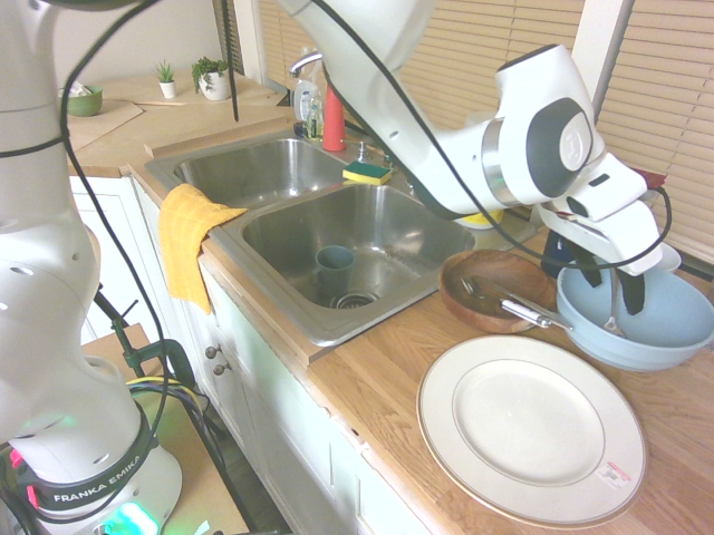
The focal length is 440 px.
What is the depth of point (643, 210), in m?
0.457
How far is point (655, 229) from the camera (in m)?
0.458
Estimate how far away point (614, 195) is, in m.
0.454
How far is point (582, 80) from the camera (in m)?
0.458
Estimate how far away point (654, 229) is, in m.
0.458
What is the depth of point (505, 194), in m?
0.439
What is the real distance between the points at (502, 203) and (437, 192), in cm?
7.3
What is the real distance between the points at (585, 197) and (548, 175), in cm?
9.1
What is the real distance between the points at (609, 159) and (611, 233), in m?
0.087
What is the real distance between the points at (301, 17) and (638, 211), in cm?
38.2
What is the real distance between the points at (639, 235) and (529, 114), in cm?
18.0
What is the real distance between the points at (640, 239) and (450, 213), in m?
0.199
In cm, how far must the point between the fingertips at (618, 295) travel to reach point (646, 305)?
4.8
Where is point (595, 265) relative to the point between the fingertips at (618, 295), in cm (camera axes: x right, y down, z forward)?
-1.9, -4.2, 2.4
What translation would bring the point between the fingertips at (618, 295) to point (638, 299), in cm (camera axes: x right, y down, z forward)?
-0.9, 0.1, -5.6
